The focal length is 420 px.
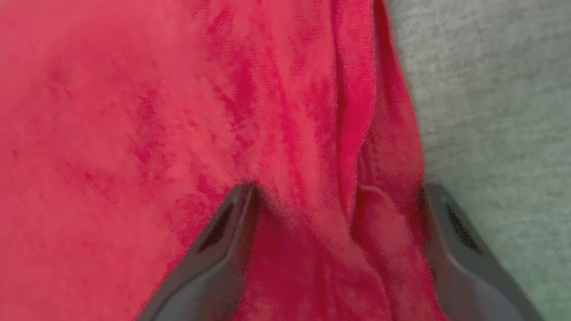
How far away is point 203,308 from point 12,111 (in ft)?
0.28

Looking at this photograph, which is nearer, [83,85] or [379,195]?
[379,195]

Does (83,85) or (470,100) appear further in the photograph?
(83,85)

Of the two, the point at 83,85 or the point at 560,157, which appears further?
the point at 83,85

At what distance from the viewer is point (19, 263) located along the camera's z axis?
130mm

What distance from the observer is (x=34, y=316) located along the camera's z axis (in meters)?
0.13

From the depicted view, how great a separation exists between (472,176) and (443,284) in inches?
1.01

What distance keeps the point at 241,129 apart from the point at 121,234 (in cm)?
4.7

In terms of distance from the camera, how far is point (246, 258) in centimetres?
9.2

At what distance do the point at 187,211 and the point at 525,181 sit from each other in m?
0.08

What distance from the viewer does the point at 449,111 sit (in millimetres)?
90

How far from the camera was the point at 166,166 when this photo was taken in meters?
0.11

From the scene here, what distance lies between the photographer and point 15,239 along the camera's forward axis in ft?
0.42

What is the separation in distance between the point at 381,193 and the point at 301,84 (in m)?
0.03

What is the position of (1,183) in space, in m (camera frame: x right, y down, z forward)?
(-0.082, 0.007, 0.128)

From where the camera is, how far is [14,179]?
4.96 inches

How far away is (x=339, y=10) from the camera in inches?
3.55

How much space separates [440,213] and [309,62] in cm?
4.3

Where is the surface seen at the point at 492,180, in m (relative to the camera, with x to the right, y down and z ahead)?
(0.046, 0.004, 0.088)

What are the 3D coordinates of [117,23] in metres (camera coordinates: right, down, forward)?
(-0.041, -0.034, 0.107)

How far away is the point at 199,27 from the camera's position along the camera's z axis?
9.9cm
